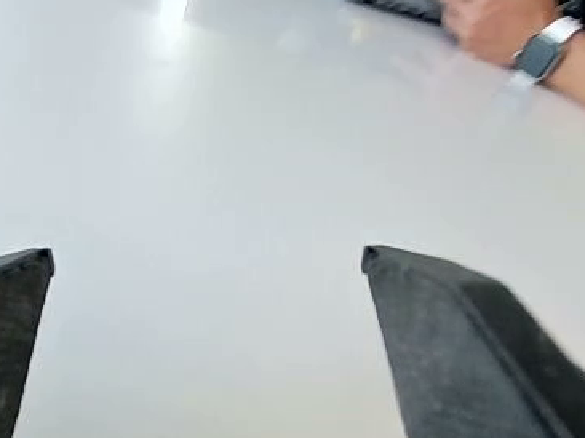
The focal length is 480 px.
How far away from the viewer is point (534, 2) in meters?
0.570

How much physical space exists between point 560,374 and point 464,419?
1.4 centimetres

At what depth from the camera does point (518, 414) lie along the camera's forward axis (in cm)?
6.1

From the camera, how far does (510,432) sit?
6.2 centimetres

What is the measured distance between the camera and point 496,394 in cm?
6.4

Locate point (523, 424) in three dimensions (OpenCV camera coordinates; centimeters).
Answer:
(2.6, 2.4, 6.0)

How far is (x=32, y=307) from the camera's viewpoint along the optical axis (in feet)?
0.286

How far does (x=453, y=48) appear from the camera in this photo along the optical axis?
2.074 ft

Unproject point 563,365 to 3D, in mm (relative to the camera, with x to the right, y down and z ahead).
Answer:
(32, 18, 64)

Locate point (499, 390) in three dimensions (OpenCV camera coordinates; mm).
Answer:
(25, 21, 63)

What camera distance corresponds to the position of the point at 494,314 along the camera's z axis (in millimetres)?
69

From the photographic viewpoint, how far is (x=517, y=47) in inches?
23.07

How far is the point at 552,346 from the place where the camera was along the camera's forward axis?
0.216 ft
